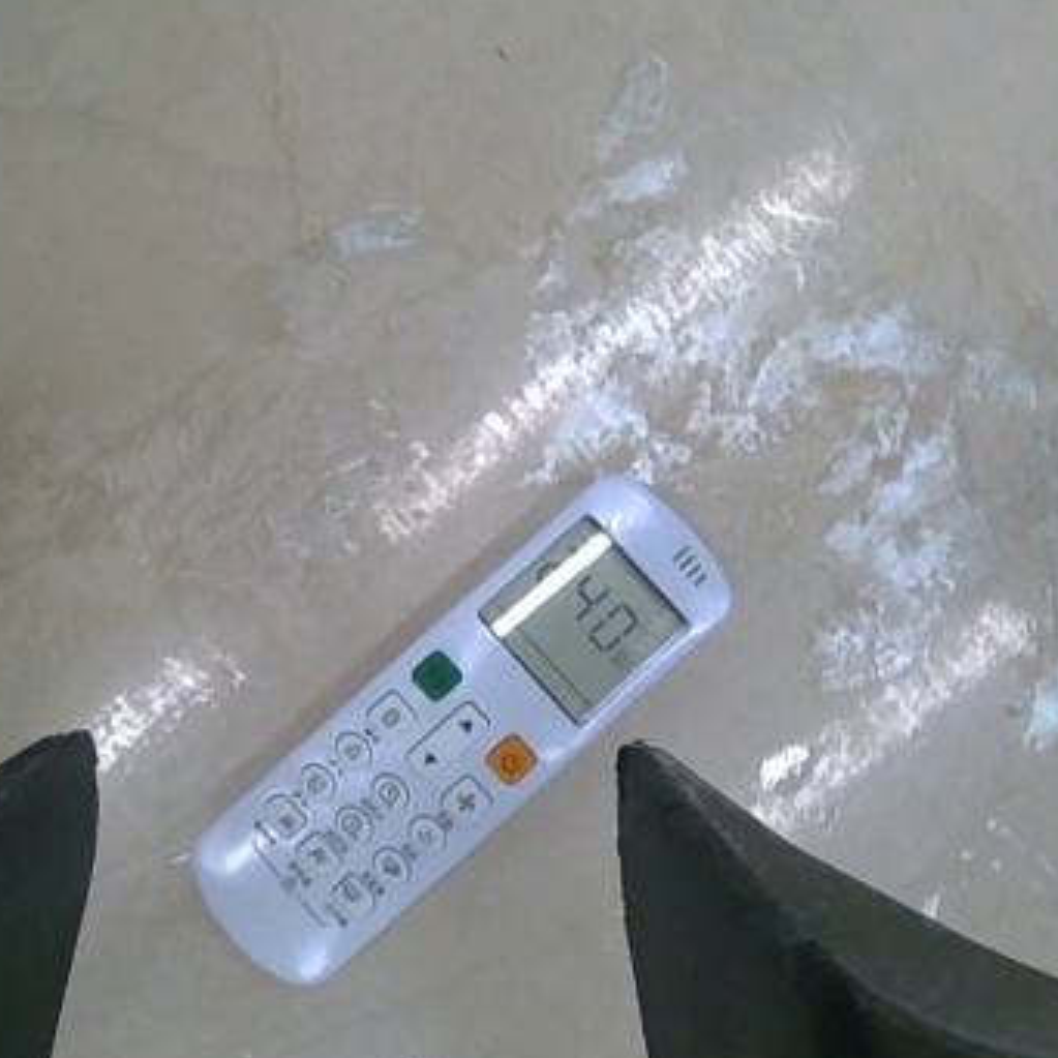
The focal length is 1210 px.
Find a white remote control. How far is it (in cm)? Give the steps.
Location: (597, 606)
Edges: (233, 936), (686, 525)
Span in pixels = √((686 - 233)² + (936 - 525)²) = 612 px
Actual span ≈ 14.4 cm
Depth = focal length × actual span / span in pixels = 1210 × 14.4 / 612 = 28.5 cm
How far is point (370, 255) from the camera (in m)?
0.313
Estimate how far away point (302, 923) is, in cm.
28.2
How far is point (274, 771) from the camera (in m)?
0.286
